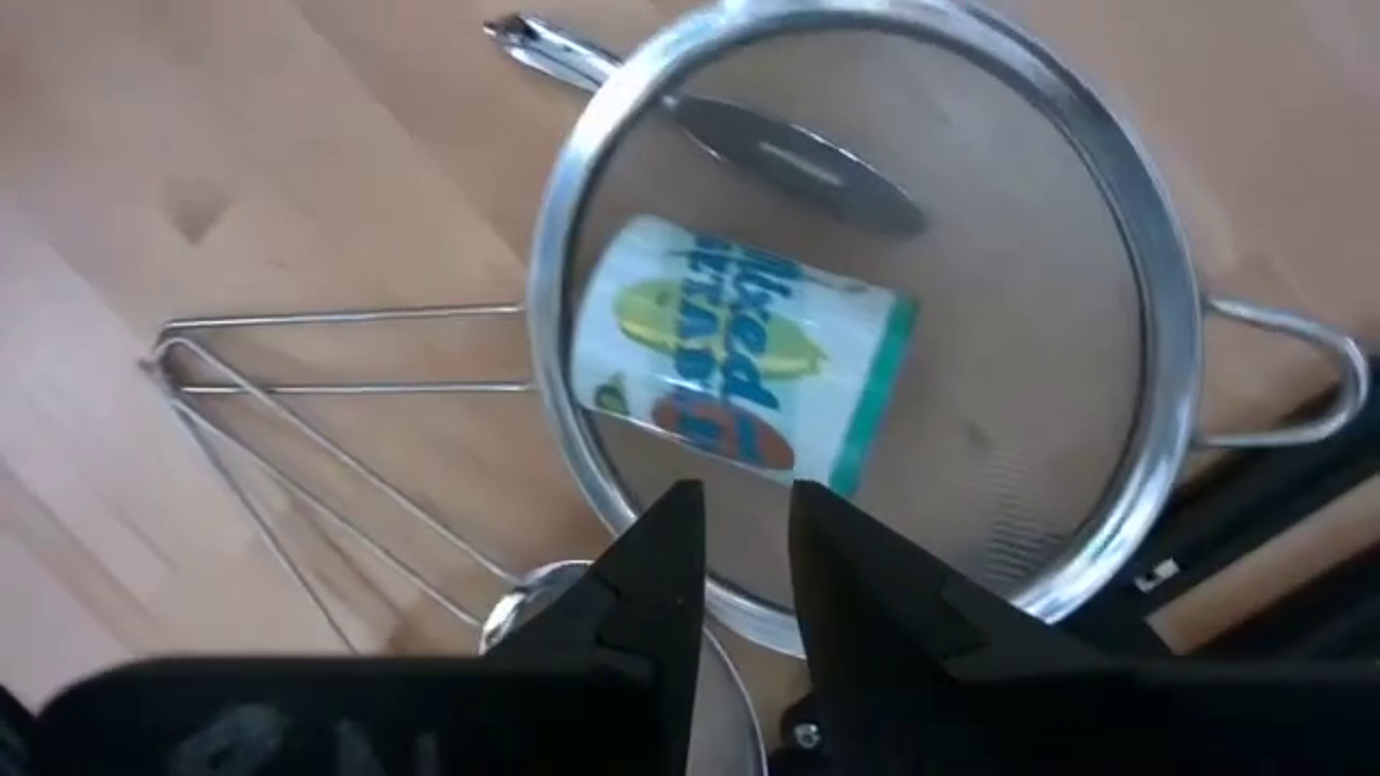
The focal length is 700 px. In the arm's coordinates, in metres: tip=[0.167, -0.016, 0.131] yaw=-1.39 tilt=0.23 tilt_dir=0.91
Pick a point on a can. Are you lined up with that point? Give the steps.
Can: at (742, 369)
Spot straight below the gripper: (768, 414)
Gap right in the picture ≈ -0.006 m
Gap up in the picture ≈ 0.010 m
Picture right, in the arm's axes = (cos(yaw), sin(yaw)) = (cos(-1.39), sin(-1.39)) = (0.180, -0.984)
Picture up, in the arm's axes = (-sin(yaw), cos(yaw)) = (0.984, 0.180)
Move = gap right × picture right + gap up × picture up = -0.006 × (0.180, -0.984) + 0.010 × (0.984, 0.180) = (0.009, 0.008) m
New position = tip + move = (0.167, -0.016) + (0.009, 0.008) = (0.176, -0.008) m
Distance to move = √(0.009² + 0.008²) = 0.012 m
Lined up (within 0.02 m)? 0.012 < 0.02, so yes
